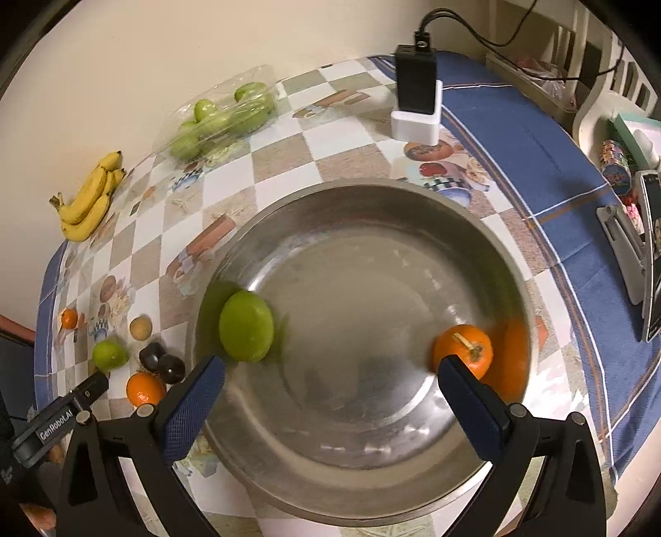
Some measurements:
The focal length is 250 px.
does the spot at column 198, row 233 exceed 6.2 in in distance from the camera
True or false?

True

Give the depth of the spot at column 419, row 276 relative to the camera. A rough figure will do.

7 in

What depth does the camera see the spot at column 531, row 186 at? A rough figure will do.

7 in

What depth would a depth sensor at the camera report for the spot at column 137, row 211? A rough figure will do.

12 in

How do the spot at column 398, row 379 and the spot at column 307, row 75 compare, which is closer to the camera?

The spot at column 398, row 379

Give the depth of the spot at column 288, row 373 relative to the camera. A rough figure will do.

7 in

